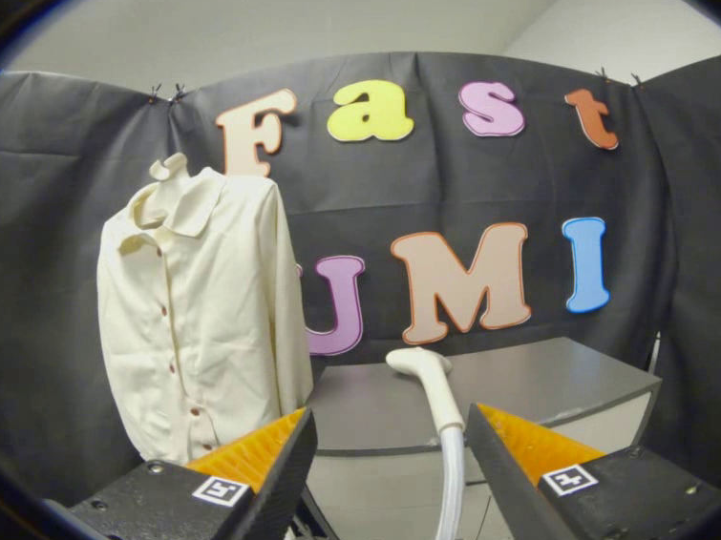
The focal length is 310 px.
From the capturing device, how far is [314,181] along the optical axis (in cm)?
74.5

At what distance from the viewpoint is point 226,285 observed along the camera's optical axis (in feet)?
1.259

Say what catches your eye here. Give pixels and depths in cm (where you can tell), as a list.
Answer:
- grey bench [539, 384]: 34.7 cm
- pale translucent hose [449, 498]
- cream shirt [200, 307]: 38.5 cm

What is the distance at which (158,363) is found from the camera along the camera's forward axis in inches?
15.06

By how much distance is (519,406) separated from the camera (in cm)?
29.6

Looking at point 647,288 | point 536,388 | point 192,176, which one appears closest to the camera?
point 536,388

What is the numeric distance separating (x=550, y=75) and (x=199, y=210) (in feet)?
3.475

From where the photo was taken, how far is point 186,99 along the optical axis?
2.685 ft

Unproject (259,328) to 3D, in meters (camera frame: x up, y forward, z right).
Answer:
(-0.085, 0.375, -0.131)

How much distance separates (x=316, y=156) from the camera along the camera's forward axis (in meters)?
0.747

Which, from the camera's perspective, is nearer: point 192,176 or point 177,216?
point 177,216

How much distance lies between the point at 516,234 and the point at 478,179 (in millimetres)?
179

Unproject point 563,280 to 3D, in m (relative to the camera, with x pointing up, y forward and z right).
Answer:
(-0.030, 0.658, 0.513)

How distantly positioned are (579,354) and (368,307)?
0.476 metres

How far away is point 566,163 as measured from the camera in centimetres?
64.8

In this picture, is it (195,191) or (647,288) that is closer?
(195,191)

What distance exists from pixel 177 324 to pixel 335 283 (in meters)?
0.409

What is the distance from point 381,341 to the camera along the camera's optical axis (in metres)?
0.723
